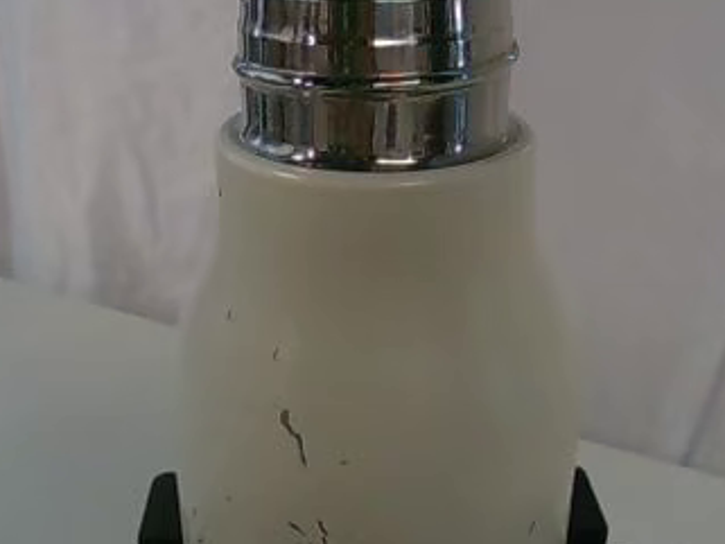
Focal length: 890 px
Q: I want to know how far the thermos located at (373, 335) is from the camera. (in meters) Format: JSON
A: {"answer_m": 0.127}
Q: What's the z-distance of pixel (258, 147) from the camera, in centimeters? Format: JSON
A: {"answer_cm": 12.8}
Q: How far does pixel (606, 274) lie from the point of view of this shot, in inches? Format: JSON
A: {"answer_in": 19.3}
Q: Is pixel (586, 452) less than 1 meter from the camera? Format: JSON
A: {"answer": true}
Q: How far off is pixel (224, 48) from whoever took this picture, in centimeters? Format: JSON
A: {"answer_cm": 55.2}
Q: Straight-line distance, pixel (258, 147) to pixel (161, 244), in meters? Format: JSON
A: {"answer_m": 0.517}
